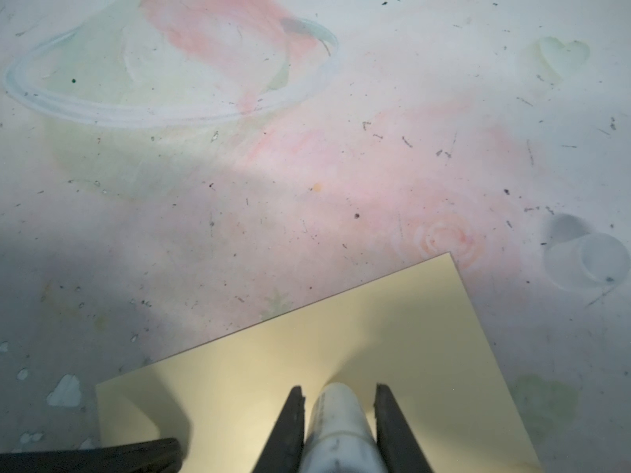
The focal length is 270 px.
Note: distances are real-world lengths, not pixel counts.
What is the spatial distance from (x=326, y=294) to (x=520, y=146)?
0.16m

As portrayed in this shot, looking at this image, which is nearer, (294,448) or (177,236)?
(294,448)

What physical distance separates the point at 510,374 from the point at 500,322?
25 millimetres

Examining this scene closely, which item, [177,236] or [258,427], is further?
[177,236]

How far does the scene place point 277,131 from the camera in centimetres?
19.7

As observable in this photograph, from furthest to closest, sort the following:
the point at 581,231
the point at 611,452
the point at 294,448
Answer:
the point at 581,231, the point at 611,452, the point at 294,448

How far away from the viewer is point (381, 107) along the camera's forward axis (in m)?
0.19

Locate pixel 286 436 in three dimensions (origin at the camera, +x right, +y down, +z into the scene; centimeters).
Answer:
(-0.7, 4.9, 6.8)

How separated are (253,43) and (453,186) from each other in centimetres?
18.6

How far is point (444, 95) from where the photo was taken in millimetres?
185

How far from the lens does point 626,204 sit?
14.7 centimetres

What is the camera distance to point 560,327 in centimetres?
13.5

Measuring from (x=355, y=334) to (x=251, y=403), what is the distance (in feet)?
0.23

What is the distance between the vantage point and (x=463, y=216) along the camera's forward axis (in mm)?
160

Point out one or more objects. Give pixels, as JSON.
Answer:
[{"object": "cap", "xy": [591, 262]}]

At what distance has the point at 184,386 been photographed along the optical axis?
157mm

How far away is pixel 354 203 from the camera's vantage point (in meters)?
0.17

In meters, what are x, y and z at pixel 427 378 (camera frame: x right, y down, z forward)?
(0.062, 0.073, 0.139)
